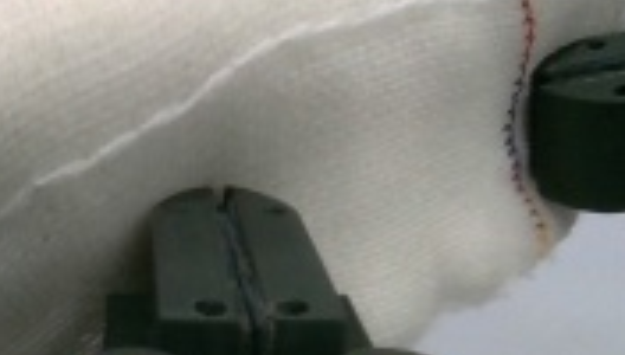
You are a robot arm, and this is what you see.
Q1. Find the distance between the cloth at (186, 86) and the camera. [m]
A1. 0.089 m

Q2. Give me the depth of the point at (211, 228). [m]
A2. 0.089 m

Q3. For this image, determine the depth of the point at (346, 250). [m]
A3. 0.113 m

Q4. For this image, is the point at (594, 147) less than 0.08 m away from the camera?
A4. no

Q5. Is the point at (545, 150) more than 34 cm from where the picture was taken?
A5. no

